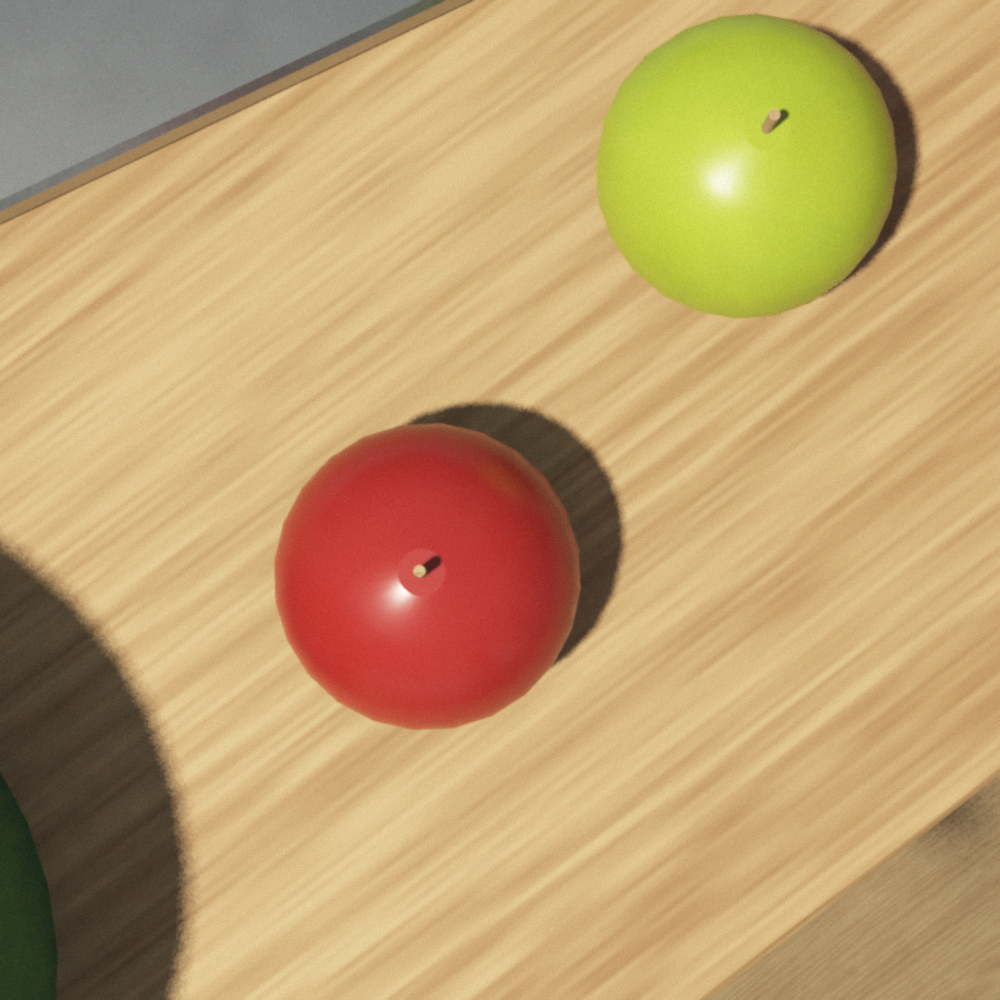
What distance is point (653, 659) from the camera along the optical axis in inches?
16.69

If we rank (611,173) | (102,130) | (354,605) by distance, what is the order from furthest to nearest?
(102,130), (611,173), (354,605)

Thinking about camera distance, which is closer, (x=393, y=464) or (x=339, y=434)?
(x=393, y=464)

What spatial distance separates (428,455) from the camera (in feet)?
1.214

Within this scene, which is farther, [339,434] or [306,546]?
[339,434]

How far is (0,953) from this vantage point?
371 millimetres

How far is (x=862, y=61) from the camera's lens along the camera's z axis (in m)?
0.435

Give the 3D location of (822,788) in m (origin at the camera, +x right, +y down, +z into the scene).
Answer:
(0.083, 0.074, 0.422)

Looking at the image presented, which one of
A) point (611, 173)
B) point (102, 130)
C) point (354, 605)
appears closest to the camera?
point (354, 605)

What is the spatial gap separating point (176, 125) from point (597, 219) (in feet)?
0.365

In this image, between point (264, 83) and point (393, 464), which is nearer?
point (393, 464)

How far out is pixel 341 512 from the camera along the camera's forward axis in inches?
14.39

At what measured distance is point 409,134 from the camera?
1.422ft

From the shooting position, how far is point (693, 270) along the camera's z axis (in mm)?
381

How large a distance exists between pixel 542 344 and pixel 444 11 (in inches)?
3.60

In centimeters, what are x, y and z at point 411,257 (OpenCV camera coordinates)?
(-2.3, -6.4, 43.1)

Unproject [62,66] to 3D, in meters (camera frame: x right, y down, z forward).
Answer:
(-0.112, -0.111, 0.422)

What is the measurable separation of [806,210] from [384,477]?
4.41 inches

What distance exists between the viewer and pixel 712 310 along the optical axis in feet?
1.301

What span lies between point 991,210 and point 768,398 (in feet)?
0.253

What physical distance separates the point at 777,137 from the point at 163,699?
0.206m

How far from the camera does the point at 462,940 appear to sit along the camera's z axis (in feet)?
1.374

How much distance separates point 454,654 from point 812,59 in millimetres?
156
